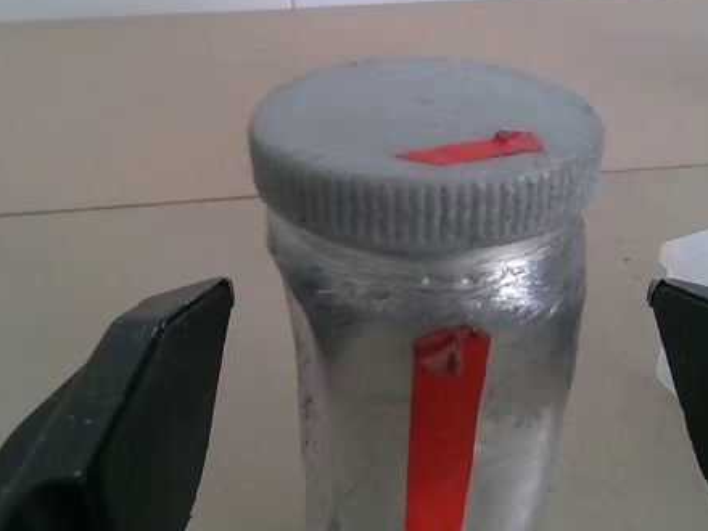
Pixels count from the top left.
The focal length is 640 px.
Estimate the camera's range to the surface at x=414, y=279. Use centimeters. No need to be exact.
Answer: 8
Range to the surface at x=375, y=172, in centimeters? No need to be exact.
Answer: 7
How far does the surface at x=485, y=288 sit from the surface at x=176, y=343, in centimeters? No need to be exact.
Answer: 4
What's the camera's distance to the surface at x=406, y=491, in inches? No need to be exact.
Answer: 4
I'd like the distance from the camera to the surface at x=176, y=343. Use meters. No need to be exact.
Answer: 0.08
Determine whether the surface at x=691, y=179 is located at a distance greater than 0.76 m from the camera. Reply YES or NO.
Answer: NO.
